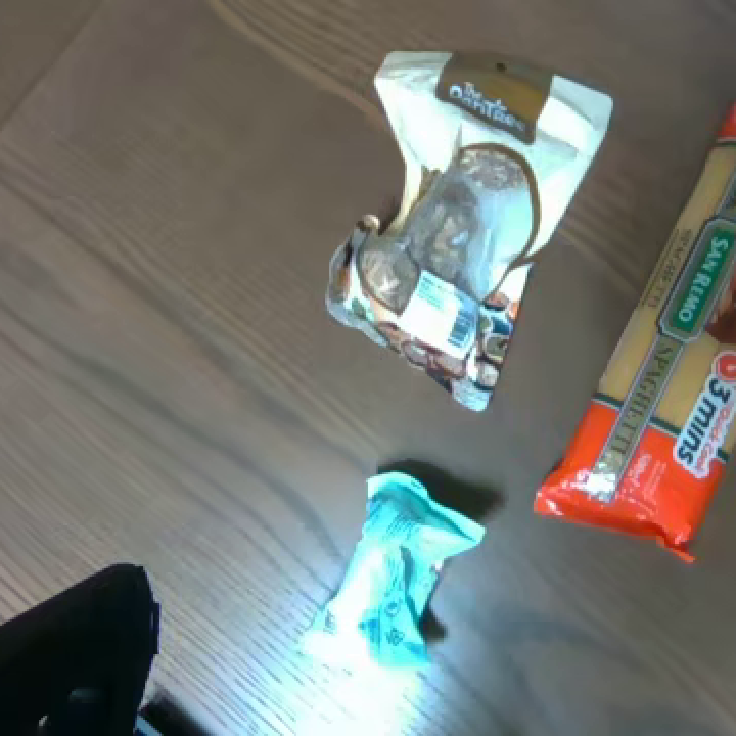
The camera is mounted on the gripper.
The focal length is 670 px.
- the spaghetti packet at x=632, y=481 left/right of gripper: Right
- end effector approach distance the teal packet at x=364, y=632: 20.1 centimeters
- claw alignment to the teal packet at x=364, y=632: Left by 4.7 centimeters and down by 22.7 centimeters
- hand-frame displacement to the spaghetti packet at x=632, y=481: Right by 10.6 centimeters, down by 15.4 centimeters and forward by 24.5 centimeters
